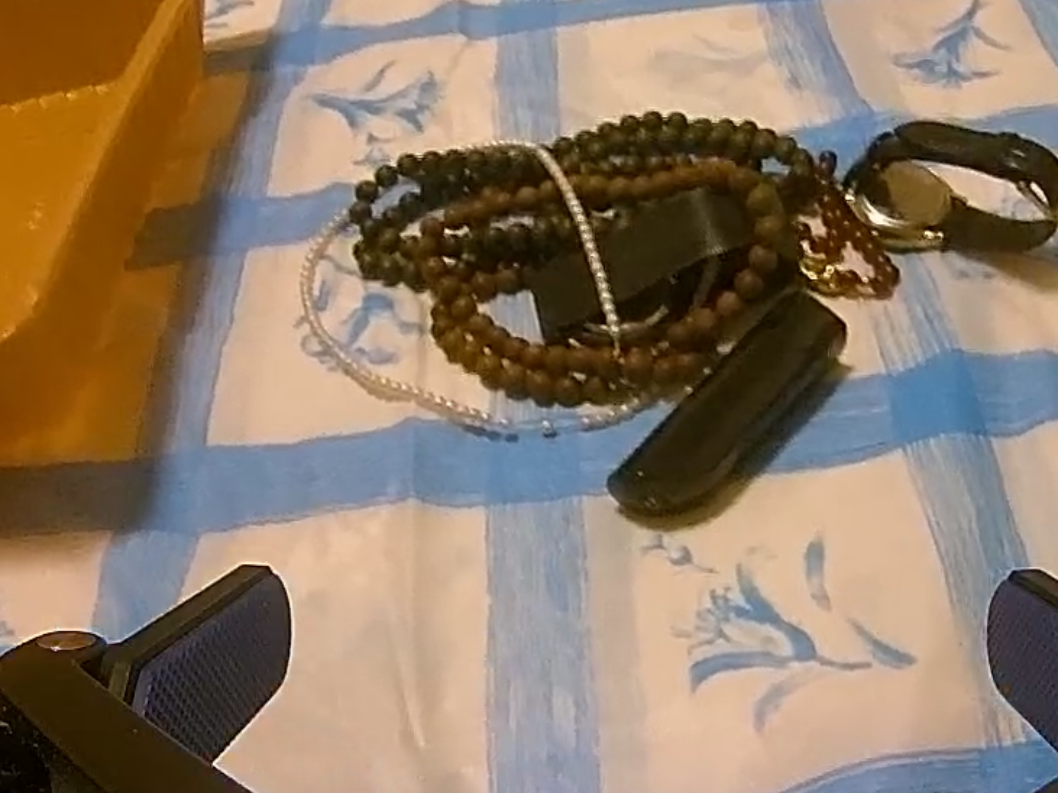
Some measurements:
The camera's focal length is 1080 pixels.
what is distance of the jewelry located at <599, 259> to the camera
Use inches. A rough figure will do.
The jewelry located at <599, 259> has a depth from the camera of 12 inches.
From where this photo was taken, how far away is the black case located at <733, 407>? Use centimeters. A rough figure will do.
Seen from the camera, the black case located at <733, 407> lies at a depth of 28 centimeters.
